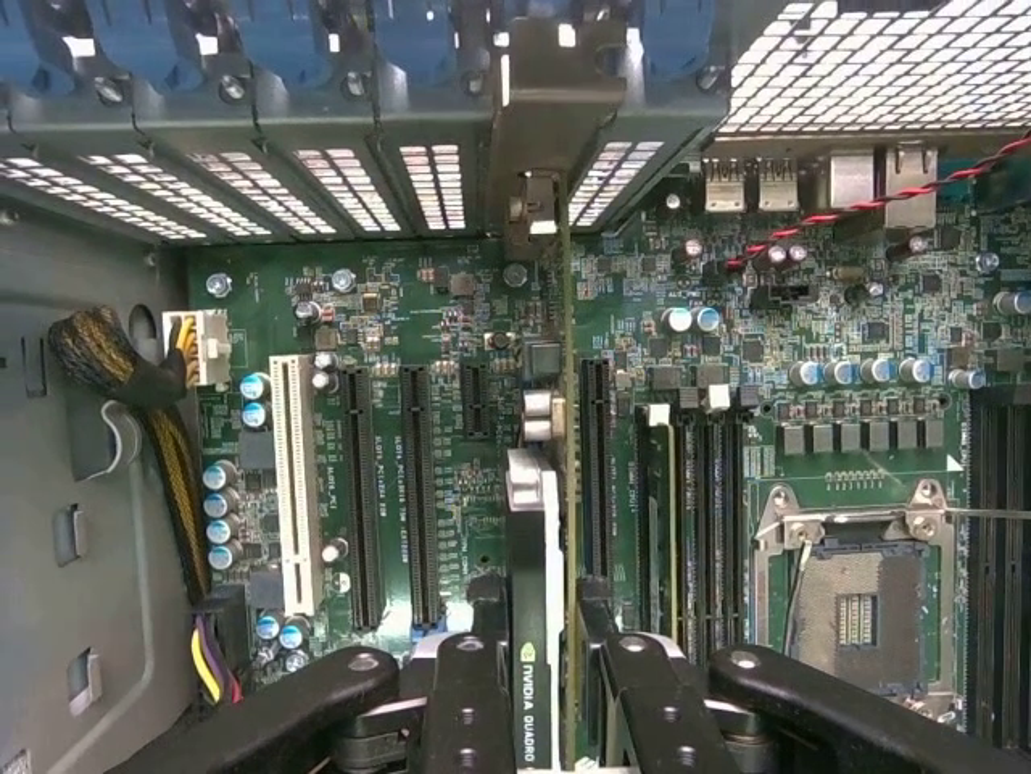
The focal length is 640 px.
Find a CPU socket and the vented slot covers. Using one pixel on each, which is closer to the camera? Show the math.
CPU socket: at (852, 595), depth: about 23.1 cm
Vented slot covers: at (347, 184), depth: about 14.8 cm
Depths: 14.8 < 23.1
Closer to the camera: vented slot covers
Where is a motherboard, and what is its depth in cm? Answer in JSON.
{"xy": [466, 324], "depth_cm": 21.9}
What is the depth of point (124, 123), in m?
0.11
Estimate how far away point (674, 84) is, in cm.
10.9
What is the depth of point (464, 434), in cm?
22.0
